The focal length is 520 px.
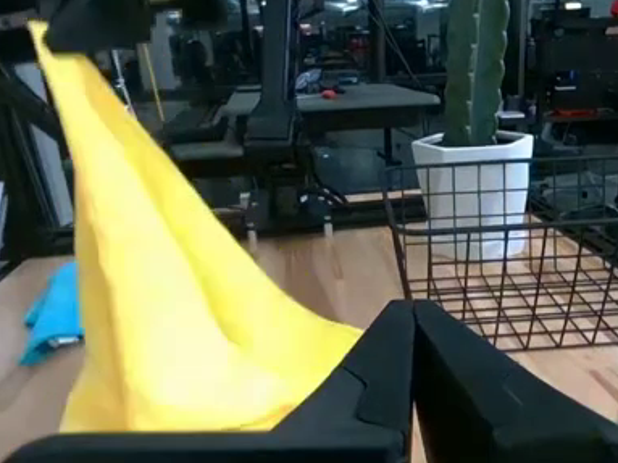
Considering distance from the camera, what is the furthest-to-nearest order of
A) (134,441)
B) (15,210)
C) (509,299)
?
(15,210) > (509,299) > (134,441)

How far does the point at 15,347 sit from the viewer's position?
0.523 metres

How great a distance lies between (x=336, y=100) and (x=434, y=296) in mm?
905

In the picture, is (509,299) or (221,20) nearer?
(221,20)

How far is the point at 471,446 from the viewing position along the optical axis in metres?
0.064

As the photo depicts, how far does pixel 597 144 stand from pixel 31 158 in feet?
9.347

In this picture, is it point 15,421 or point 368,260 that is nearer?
point 15,421

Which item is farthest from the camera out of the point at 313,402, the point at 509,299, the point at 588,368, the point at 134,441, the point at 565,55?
the point at 565,55

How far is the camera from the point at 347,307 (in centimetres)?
53.5

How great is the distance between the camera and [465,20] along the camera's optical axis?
22.87 inches

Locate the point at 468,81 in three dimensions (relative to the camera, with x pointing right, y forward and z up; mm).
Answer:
(187, 593, 175)

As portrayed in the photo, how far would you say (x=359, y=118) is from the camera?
1251mm

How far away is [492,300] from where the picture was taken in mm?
515

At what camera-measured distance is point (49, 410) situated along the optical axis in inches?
16.48

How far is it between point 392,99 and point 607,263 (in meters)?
0.854

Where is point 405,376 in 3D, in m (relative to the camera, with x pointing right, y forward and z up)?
(0.013, 0.070, -0.020)

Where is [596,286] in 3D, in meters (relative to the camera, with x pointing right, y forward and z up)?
(0.303, 0.522, -0.058)

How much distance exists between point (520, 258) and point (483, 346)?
569 mm

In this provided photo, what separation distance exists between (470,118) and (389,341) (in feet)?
1.876

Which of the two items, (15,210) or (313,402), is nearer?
(313,402)

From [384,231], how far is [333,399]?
27.29 inches

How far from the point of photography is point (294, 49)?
71.9 cm

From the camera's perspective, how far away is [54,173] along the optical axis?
2.595 feet
